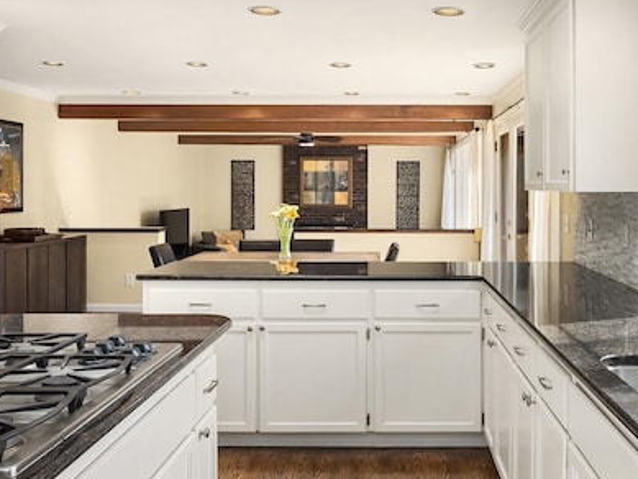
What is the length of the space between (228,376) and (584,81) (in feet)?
7.23

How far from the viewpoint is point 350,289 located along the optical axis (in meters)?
3.93

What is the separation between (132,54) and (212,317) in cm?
368

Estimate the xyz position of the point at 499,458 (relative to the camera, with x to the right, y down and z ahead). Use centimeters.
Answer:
(75, 91, 327)

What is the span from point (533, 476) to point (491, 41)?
3.19 metres

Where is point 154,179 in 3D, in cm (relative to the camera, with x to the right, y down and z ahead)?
(-242, -89, 1220)

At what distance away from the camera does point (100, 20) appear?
15.1 feet

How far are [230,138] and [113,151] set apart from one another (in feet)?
9.94

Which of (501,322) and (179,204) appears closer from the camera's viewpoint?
(501,322)

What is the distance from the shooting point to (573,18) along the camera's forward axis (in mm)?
3221

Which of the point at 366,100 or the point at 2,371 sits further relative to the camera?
the point at 366,100

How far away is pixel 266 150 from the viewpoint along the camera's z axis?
15.2 meters

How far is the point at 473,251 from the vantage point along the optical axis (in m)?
10.2

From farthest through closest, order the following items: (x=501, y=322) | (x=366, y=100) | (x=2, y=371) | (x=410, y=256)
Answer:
1. (x=410, y=256)
2. (x=366, y=100)
3. (x=501, y=322)
4. (x=2, y=371)

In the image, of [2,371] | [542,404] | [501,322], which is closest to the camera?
[2,371]

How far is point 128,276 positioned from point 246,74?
11.3 ft

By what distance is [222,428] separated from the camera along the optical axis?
13.3 feet

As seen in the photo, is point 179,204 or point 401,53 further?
point 179,204

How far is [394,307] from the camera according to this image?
12.9 feet

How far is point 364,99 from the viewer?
309 inches

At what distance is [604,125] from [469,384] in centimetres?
146

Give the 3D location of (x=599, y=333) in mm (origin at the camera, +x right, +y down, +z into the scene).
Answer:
(801, 270, 2221)

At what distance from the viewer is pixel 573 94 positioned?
3.24 meters
